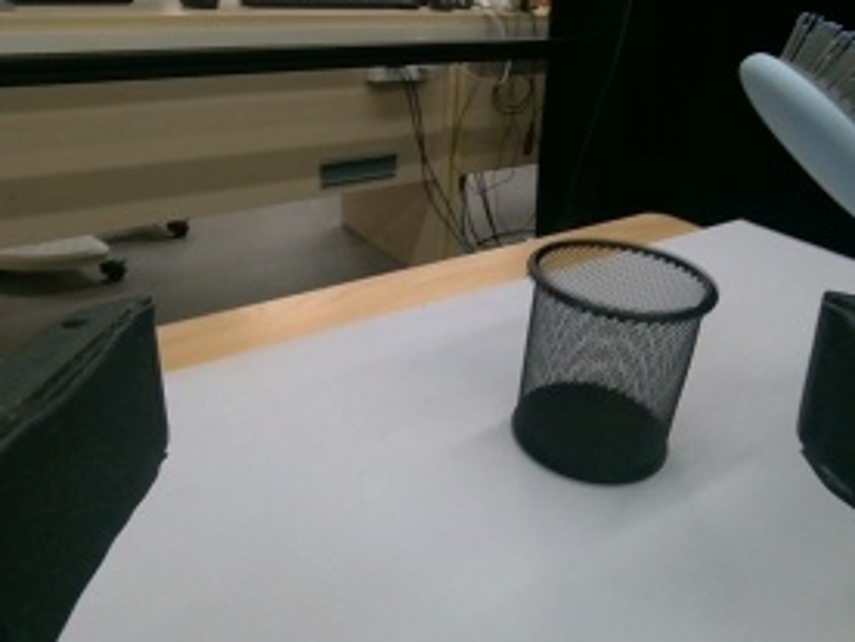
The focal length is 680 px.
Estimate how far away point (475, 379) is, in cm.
41.3
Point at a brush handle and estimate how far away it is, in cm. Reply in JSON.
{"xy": [834, 150], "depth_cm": 24.2}
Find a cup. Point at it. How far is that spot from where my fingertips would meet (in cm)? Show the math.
Where the fingertips would meet: at (467, 324), depth ≈ 11.4 cm
Cup: at (639, 293), depth ≈ 35.4 cm
Ahead = object depth − fingertip depth = 35.4 − 11.4 = 24.0 cm
Right of the fingertips ≈ 11.1 cm
Down from the fingertips ≈ 0.0 cm
Total distance = √(ahead² + right² + down²) = √(24.0² + 11.1² + 0.0²) = 26.4 cm
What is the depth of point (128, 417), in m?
0.082
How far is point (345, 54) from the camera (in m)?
1.149
